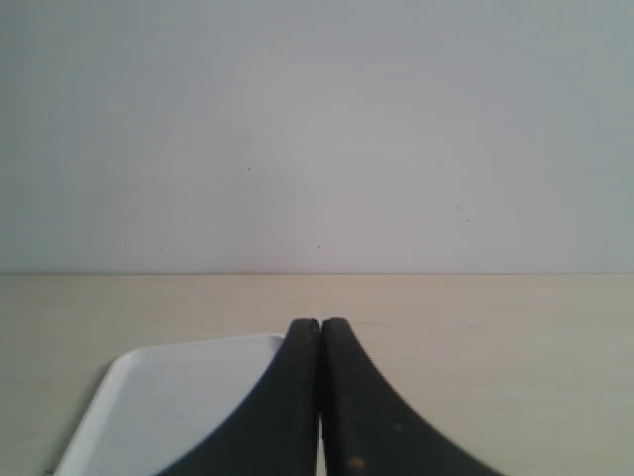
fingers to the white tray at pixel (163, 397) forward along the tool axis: 12 inches
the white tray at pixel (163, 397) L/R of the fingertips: left
